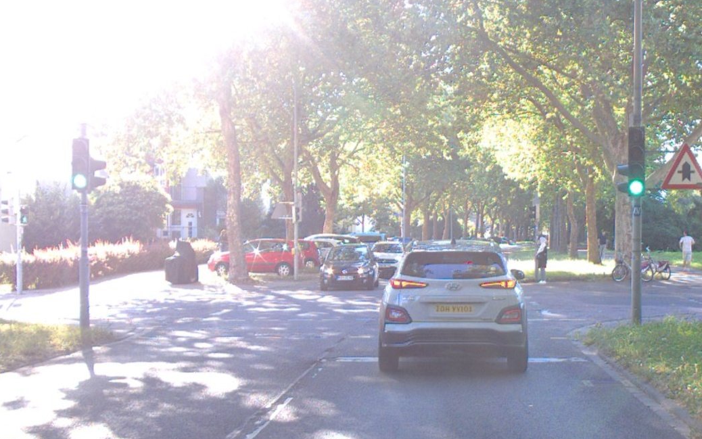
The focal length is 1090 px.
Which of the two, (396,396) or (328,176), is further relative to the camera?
(328,176)

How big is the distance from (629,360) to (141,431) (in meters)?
6.50

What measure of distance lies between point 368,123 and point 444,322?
42201 millimetres

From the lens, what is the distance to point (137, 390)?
1173 cm

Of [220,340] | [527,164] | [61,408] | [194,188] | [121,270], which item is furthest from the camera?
[194,188]

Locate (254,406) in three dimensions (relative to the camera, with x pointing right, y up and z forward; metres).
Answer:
(-0.89, -1.67, 10.36)

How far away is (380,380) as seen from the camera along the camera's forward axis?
12362 millimetres

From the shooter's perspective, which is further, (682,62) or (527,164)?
(527,164)

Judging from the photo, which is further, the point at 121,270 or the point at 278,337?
the point at 121,270

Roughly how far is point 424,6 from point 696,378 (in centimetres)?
2523

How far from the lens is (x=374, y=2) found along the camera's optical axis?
35.8 m

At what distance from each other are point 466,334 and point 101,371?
4648mm

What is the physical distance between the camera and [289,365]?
1409cm

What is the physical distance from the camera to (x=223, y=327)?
2083 centimetres

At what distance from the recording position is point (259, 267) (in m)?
45.7

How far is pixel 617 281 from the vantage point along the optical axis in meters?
39.1

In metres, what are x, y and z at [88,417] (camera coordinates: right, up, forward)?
(-2.31, -1.67, 9.93)

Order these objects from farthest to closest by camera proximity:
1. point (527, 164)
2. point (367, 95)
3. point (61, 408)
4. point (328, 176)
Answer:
point (328, 176) → point (527, 164) → point (367, 95) → point (61, 408)

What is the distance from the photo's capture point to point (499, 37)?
37980 mm

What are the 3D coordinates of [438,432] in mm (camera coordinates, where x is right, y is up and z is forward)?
(709, -1653, 8837)

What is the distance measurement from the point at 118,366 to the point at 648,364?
6639mm

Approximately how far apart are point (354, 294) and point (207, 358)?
1734 centimetres

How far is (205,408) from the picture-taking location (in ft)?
34.4
